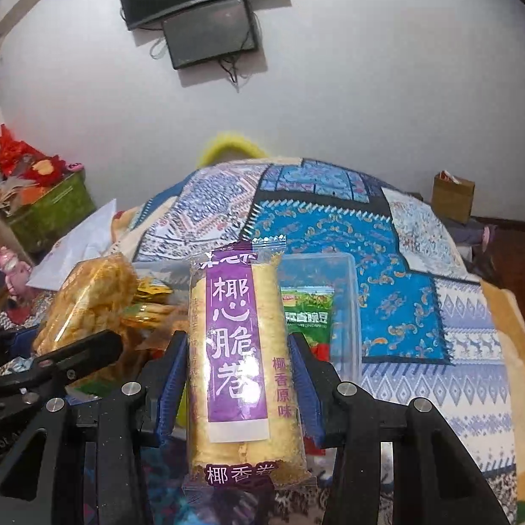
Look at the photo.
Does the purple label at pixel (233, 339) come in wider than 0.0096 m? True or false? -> true
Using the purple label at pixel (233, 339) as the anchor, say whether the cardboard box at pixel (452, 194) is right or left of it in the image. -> right
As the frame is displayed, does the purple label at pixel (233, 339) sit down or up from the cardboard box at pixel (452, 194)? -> down
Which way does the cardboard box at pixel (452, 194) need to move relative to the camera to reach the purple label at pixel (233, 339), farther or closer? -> closer
